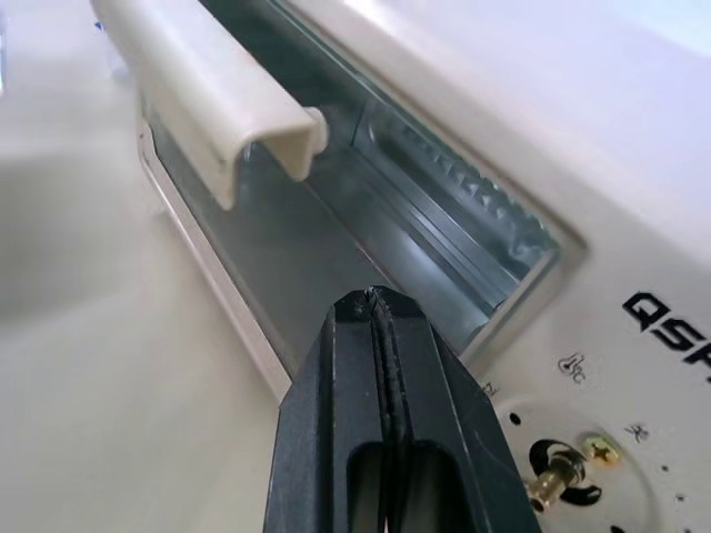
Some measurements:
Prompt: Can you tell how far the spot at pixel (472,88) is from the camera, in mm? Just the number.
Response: 101

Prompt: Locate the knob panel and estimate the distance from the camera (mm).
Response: (578,445), 107 mm

